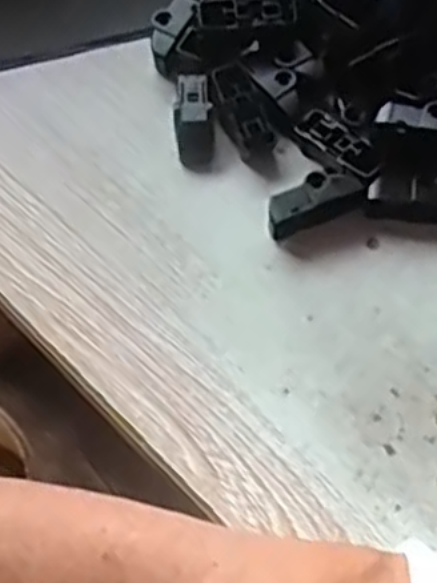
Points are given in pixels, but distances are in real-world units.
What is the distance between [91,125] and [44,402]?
82.9 centimetres

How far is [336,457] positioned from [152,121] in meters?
0.19

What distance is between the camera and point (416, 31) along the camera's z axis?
40.0 centimetres

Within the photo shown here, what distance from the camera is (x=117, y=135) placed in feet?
1.42

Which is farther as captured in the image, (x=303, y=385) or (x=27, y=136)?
(x=27, y=136)

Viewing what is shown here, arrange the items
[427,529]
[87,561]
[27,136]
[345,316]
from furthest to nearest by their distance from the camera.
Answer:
1. [27,136]
2. [345,316]
3. [427,529]
4. [87,561]

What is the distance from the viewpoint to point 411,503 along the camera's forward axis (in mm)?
353

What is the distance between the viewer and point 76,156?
429mm

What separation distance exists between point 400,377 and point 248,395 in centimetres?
6.6

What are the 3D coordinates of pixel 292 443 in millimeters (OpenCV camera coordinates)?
(31, 64, 365)

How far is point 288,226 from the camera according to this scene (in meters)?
0.40

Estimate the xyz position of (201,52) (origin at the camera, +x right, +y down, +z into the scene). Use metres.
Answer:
(-0.008, -0.119, 0.437)

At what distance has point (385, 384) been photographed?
37.5cm

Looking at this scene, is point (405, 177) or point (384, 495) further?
point (405, 177)

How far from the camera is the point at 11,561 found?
28.6 centimetres

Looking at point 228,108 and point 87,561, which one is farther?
point 228,108

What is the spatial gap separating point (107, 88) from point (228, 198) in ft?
0.29

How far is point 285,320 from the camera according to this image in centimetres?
39.0

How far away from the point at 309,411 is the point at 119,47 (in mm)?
217

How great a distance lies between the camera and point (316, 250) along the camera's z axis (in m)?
0.40

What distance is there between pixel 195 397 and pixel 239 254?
0.07 m

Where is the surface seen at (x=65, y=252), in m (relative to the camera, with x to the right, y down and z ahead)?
(-0.070, -0.018, 0.407)

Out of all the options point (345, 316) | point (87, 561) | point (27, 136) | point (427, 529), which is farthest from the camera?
point (27, 136)
